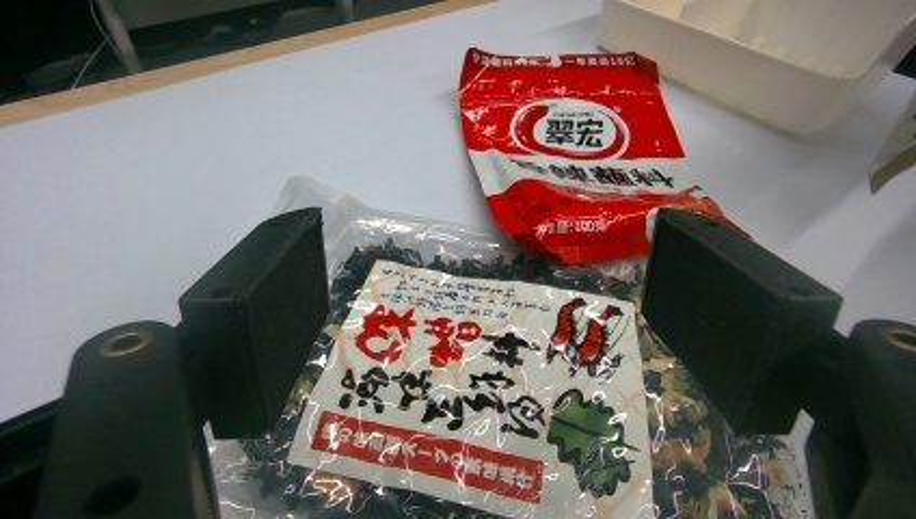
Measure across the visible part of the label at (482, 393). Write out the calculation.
Physical size ≈ 12.0 cm
Edge pixels: (324, 367), (645, 421)
Apparent size = √((645 - 324)² + (421 - 367)²) = 326 px
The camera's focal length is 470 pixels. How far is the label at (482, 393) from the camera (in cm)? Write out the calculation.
Distance from the camera = focal length · physical size / apparent size = 470 · 12.0 / 326 = 17.3 cm
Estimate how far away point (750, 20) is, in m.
0.460
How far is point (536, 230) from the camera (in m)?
0.228
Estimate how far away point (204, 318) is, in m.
0.070
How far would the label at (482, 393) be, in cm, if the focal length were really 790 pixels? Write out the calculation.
Distance from the camera = focal length · physical size / apparent size = 790 · 12.0 / 326 = 29.1 cm
